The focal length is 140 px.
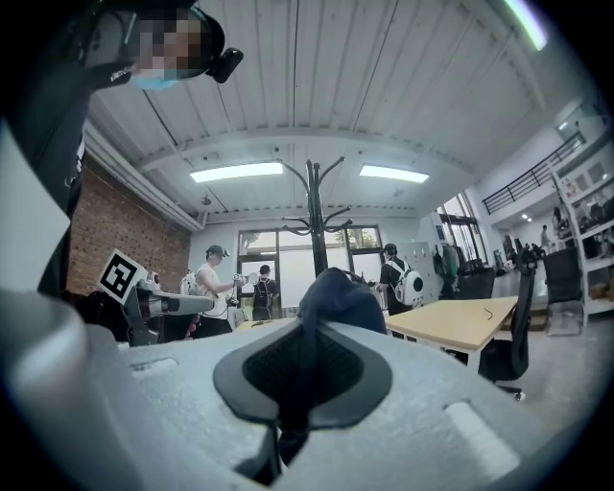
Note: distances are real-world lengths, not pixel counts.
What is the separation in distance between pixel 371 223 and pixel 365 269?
4.002ft

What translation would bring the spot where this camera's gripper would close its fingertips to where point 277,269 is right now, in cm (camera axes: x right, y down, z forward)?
(-68.8, 50.1, 305.6)

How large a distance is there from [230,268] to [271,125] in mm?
2691

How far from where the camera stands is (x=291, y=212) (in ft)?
10.37

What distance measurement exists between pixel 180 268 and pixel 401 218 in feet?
18.05

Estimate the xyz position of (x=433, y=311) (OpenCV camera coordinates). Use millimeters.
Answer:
(1278, 681, 1142)

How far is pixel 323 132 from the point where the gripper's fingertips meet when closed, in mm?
1886

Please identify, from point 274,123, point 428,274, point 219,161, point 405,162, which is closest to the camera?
point 274,123

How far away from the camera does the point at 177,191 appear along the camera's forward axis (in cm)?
202.3

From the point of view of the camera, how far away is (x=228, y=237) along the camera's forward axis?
299.3cm

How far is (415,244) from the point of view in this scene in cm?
283.7

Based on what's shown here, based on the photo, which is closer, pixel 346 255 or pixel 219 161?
pixel 219 161

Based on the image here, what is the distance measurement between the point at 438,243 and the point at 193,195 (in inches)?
240.59

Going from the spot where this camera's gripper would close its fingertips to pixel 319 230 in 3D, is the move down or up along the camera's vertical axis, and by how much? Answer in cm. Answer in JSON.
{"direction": "up", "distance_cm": 10.6}

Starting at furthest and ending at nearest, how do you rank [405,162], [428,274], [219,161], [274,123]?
[428,274], [405,162], [219,161], [274,123]

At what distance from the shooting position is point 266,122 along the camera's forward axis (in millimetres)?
1304

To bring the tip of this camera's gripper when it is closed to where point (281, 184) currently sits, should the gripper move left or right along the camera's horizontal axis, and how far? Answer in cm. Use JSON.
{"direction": "left", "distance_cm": 47.2}

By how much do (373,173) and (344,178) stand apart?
704mm

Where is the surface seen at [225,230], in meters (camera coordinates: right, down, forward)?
(-1.886, -0.331, 3.022)

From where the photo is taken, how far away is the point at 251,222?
3216mm

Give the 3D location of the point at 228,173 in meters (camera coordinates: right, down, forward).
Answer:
(-0.966, -0.871, 1.512)

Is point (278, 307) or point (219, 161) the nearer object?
point (219, 161)

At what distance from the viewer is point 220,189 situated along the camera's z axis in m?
2.27

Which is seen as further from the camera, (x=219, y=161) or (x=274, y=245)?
(x=274, y=245)

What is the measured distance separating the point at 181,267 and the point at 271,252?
78.29 inches

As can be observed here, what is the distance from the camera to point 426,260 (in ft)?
9.05

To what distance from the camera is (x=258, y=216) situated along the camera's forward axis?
10.048 feet
